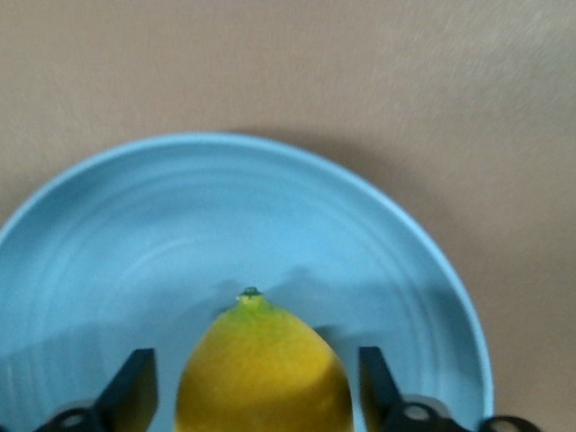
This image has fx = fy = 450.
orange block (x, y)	not in frame
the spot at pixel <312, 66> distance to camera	16.4 centimeters
